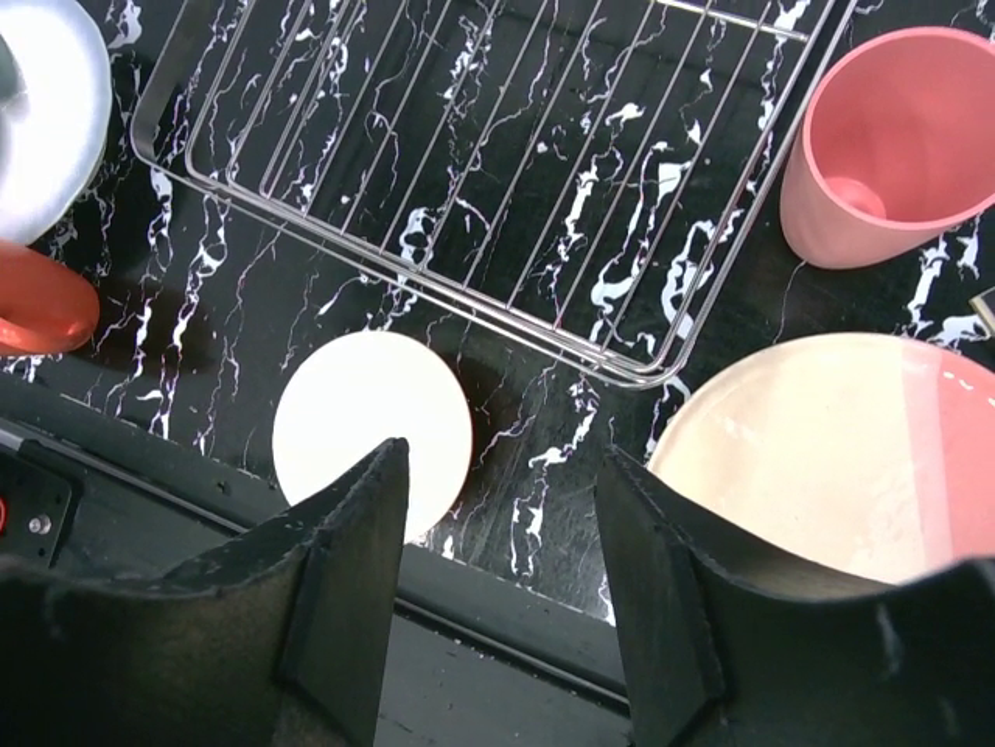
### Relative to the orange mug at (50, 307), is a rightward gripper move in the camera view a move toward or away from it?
away from

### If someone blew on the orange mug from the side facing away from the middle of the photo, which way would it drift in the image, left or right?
right

